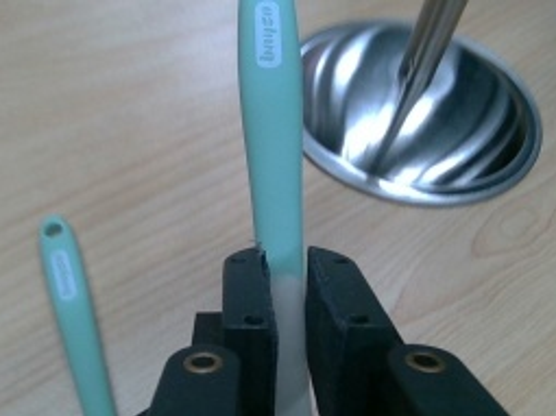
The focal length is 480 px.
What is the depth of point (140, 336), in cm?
18.9
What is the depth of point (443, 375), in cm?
6.7
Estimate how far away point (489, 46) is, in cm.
29.4
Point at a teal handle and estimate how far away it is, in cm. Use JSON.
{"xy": [59, 255], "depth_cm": 19.8}
